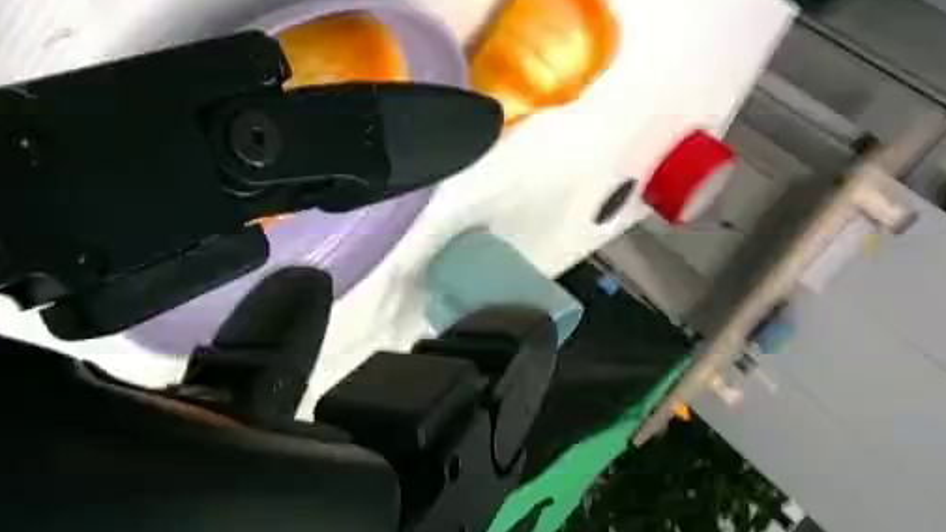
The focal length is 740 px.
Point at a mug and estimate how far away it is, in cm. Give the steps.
Position in the image: (489, 285)
Edges: (422, 278), (569, 293)
Span in pixels = √((569 - 422)² + (293 - 278)²) = 148 px
Physical span ≈ 10.6 cm
Distance from the camera = focal length · physical span / span in pixels = 740 · 10.6 / 148 = 53.0 cm
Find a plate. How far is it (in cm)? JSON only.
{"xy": [330, 246], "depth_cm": 41.7}
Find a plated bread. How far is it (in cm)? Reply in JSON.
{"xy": [334, 44], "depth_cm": 28.5}
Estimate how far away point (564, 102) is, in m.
0.411
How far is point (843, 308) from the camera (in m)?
2.083
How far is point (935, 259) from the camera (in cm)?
190.5
